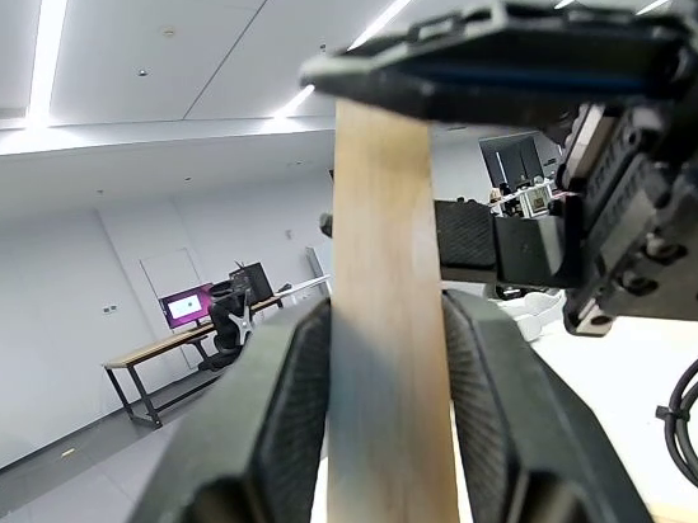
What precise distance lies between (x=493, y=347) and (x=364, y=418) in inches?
1.33

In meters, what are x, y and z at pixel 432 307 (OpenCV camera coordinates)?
(0.020, 0.011, 0.088)

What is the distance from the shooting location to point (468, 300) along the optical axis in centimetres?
8.5

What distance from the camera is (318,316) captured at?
0.279ft

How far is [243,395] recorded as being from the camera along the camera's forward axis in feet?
0.202

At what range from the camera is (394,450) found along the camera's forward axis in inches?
3.12

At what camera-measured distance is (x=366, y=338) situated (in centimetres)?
8.9

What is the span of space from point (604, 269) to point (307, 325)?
0.351 feet

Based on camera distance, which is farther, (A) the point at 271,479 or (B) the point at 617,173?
(B) the point at 617,173

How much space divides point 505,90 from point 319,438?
94 mm

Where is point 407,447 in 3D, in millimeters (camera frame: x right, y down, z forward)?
(13, 40, 79)

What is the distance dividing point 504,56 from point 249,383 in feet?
0.311

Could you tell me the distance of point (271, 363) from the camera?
0.067 m

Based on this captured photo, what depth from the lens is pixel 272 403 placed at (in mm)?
59

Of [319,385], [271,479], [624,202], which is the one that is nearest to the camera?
[271,479]

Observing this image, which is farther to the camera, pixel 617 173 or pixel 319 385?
pixel 617 173

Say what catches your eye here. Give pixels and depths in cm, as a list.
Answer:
- wooden leg [378, 192]: 10.1 cm

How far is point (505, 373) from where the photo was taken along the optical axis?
6.2cm
